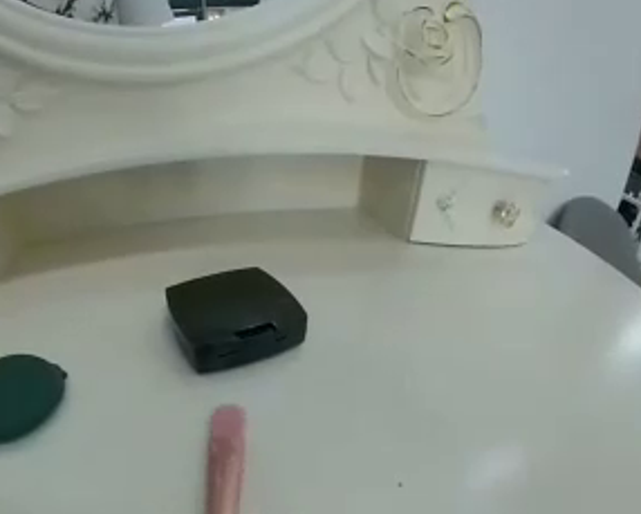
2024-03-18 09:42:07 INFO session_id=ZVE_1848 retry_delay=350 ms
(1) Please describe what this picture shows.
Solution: A white dressing table with a carved mirror frame and a small drawer holds a black case, a dark green rounded object and a pink stick-like item.
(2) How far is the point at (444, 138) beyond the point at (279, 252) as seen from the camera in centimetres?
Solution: approx. 11.6 centimeters
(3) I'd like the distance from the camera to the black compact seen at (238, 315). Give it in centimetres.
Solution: approx. 16.7 centimeters
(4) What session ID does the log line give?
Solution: ZVE_1848
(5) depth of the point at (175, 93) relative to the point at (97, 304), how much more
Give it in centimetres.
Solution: approx. 10.1 centimeters
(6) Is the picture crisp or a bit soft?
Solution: The picture is a bit soft and lacks fine detail.
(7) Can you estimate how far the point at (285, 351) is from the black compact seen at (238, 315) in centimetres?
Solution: approx. 3.3 centimeters
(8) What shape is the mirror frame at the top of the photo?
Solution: The part of the mirror frame in view is curved, like the bottom of an oval.
